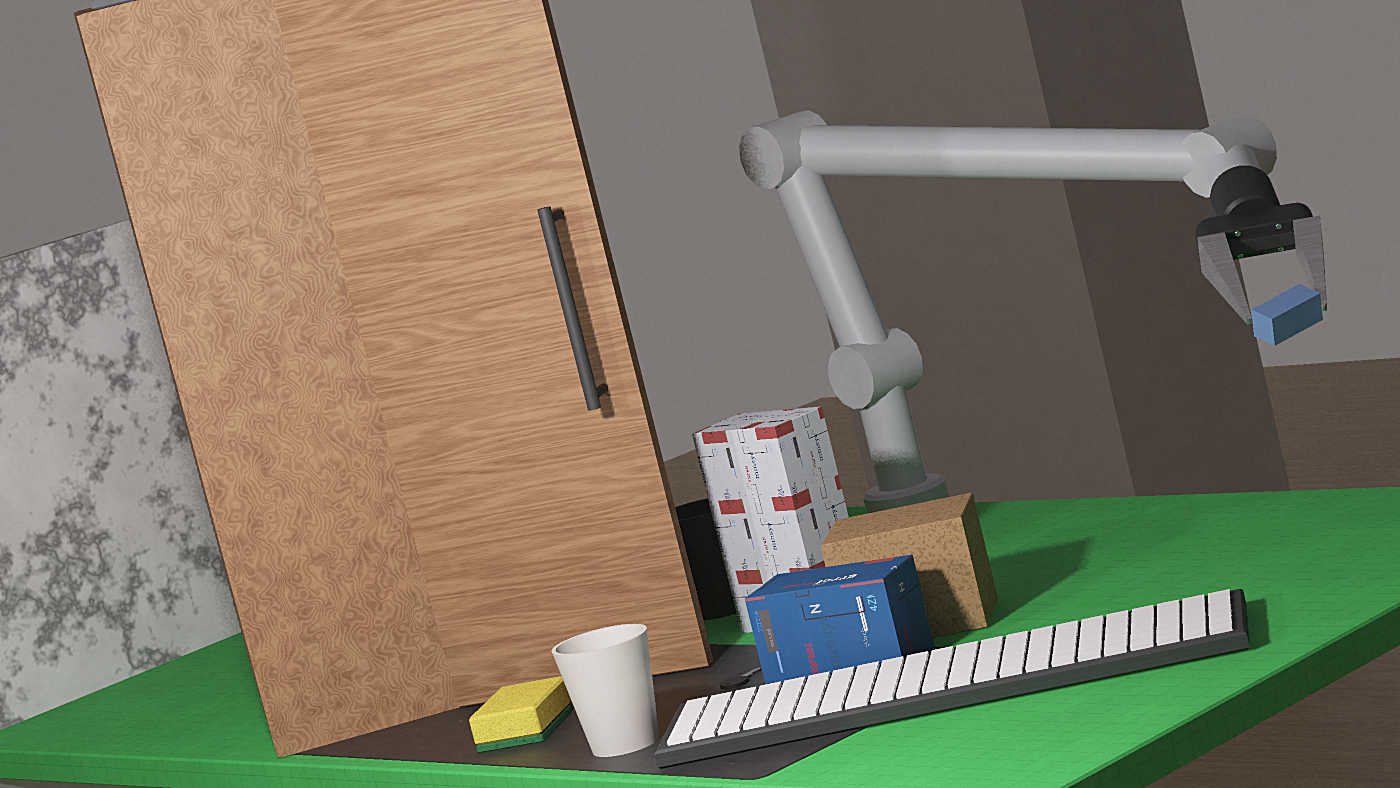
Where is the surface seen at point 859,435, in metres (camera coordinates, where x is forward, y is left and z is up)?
(5.945, -0.264, -0.069)

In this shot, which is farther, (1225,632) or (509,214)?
(509,214)

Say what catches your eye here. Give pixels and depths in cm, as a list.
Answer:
- key [738,680]: 280.0 cm
- cup [611,687]: 265.7 cm

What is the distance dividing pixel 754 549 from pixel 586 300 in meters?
0.263

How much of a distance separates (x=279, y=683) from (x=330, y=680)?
42 millimetres

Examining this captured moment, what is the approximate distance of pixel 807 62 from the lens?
5.787 metres

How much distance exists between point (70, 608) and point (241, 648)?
16.7 centimetres

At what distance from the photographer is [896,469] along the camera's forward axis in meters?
3.229

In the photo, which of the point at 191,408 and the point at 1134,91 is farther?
the point at 1134,91

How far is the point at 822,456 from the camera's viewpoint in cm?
292.5

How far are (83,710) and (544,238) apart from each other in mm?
810

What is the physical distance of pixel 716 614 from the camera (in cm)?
305.6

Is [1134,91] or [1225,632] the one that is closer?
[1225,632]

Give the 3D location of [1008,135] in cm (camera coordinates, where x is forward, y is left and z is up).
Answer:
(315.5, -27.1, 22.7)

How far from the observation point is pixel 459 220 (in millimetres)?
2854

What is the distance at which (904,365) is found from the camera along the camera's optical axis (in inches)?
126.81

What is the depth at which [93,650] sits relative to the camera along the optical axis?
3408 mm

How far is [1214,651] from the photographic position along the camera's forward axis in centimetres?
253.3
